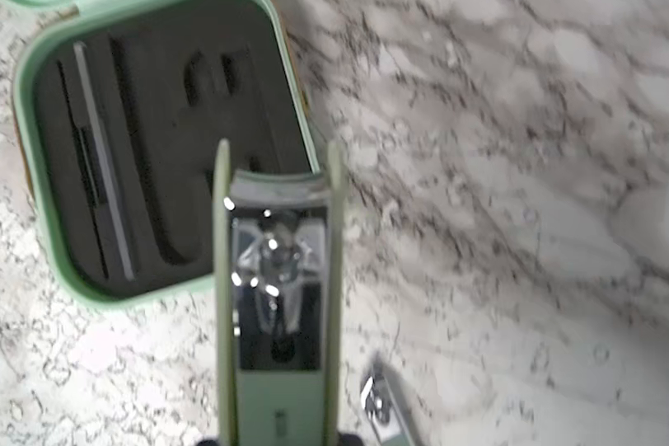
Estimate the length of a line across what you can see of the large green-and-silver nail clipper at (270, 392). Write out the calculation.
Physical span ≈ 1.9 cm
Opposite edges: (219, 391), (338, 394)
Span in pixels = √((338 - 219)² + (394 - 391)²) = 119 px
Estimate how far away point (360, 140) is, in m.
0.22
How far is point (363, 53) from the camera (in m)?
0.23
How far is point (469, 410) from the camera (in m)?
0.21
